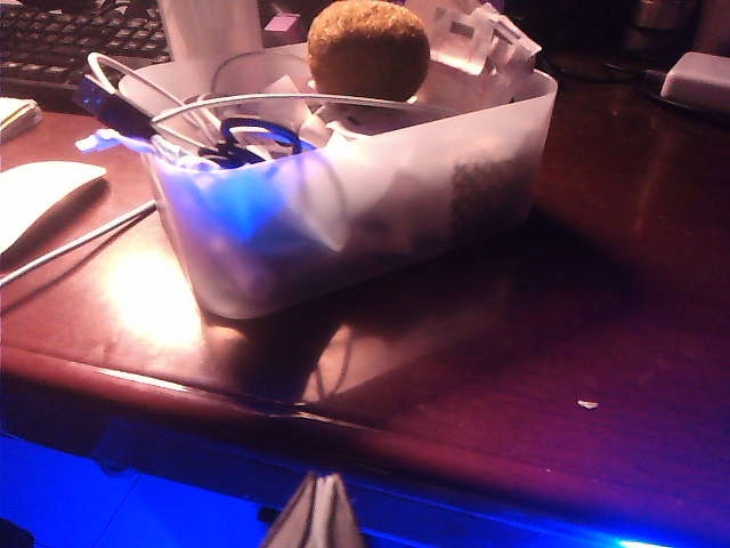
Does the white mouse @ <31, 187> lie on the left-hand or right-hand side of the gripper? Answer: left
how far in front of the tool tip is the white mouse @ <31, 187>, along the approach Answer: 25.5 cm
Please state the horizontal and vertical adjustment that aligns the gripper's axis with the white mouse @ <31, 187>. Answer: 21.5 cm left / 3.4 cm down
